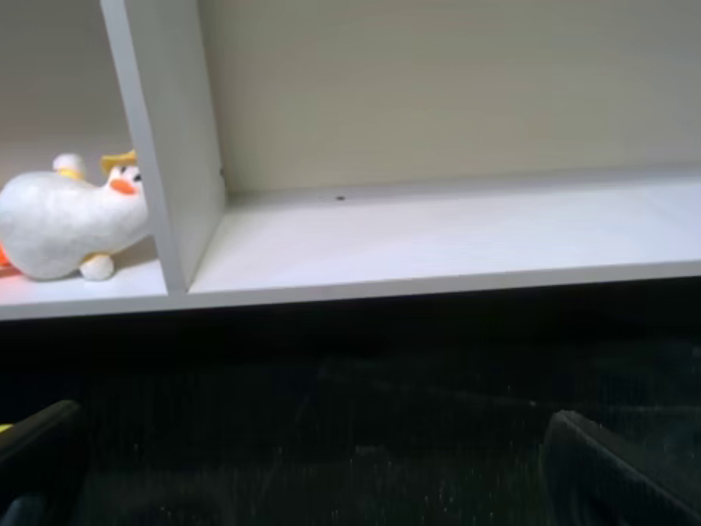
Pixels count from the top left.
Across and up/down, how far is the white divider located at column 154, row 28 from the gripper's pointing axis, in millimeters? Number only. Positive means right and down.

[-102, -65]

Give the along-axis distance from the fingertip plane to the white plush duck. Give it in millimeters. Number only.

215

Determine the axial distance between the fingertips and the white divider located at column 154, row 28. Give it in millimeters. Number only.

245

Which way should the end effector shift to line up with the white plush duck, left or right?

left

